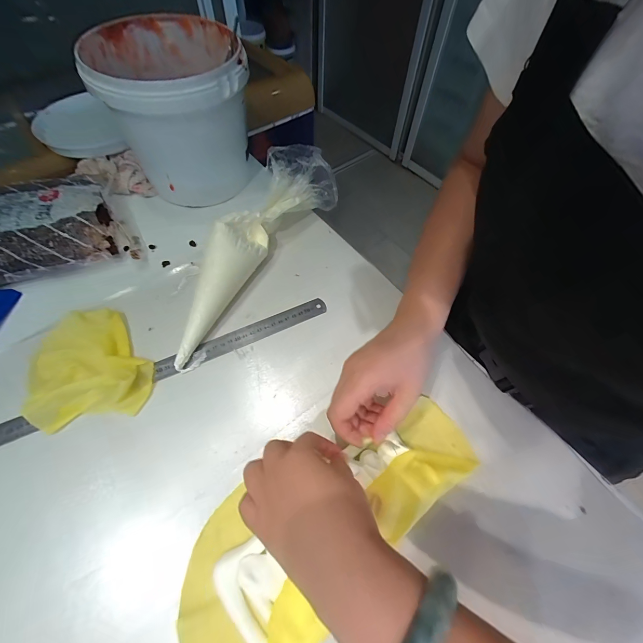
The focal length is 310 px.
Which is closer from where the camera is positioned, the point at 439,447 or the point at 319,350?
the point at 439,447

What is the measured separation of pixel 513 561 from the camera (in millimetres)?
297

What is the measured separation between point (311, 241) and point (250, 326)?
0.18 m

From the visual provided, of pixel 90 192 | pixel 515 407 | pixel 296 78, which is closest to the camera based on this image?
pixel 515 407

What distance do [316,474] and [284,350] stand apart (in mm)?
204

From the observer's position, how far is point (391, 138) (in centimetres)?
215.9

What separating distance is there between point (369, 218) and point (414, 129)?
1.971 feet

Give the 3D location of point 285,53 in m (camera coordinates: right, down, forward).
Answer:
(-0.225, -1.672, 1.940)

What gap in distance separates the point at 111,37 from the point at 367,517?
25.71 inches

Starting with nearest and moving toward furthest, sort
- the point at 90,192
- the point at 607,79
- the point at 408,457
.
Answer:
the point at 607,79
the point at 408,457
the point at 90,192

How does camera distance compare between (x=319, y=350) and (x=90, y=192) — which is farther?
(x=90, y=192)

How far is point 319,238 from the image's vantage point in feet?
1.67

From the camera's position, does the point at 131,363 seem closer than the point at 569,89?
No

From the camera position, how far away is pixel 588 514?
1.046ft

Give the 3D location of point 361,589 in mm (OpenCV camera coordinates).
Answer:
(21, 139, 162)

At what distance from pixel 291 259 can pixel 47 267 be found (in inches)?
13.05

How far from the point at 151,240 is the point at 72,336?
0.18m

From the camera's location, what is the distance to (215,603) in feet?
0.90

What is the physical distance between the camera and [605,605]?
11.20 inches

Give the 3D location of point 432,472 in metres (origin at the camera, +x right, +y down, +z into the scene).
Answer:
(0.114, 0.155, 0.317)

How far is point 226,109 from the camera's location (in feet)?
1.39

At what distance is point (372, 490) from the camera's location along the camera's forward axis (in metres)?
0.31

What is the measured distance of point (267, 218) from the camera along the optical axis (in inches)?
17.63
